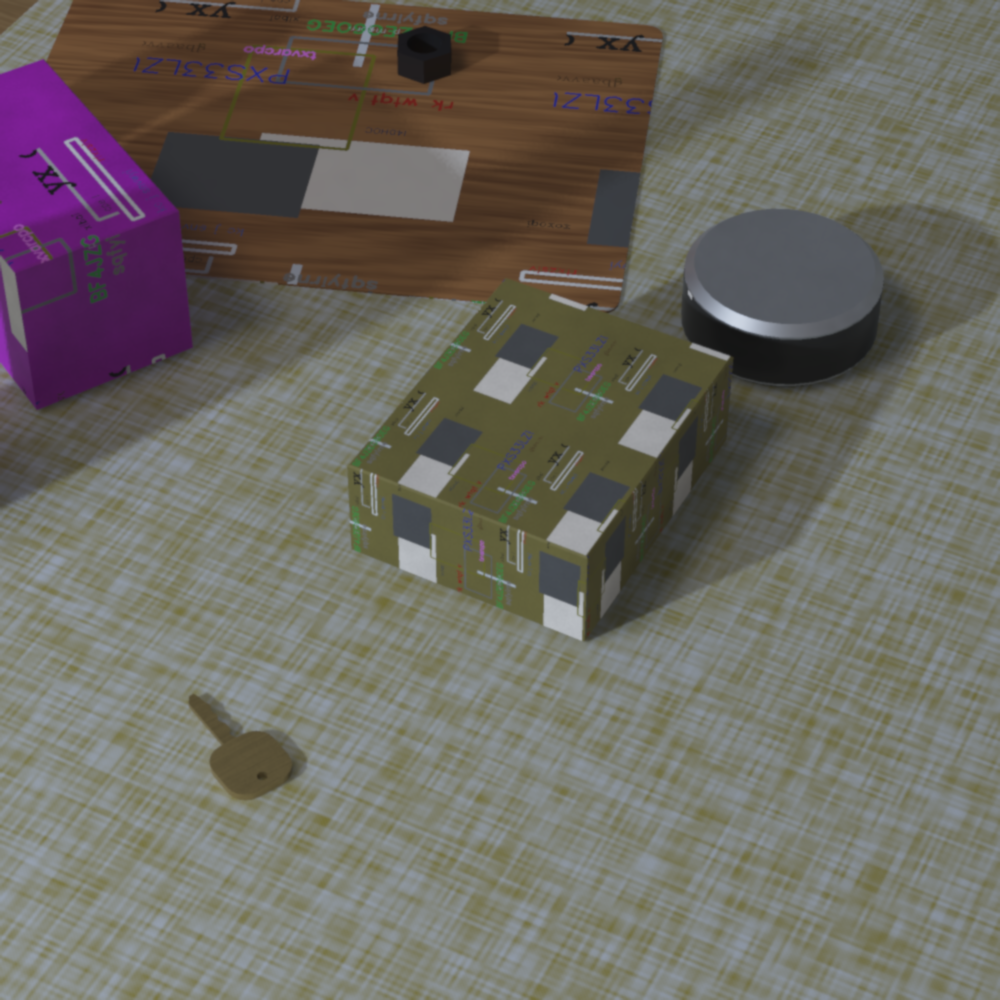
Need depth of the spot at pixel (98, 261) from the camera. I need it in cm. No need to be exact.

110

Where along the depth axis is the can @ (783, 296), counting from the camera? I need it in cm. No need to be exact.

113

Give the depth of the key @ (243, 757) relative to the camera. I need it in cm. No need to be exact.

99

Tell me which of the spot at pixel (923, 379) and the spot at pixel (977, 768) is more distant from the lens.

spot at pixel (923, 379)

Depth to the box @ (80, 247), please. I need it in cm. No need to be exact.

109

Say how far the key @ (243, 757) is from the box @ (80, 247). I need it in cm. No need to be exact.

23

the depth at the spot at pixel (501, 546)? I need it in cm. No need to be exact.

103

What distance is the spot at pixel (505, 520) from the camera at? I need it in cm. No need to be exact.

102

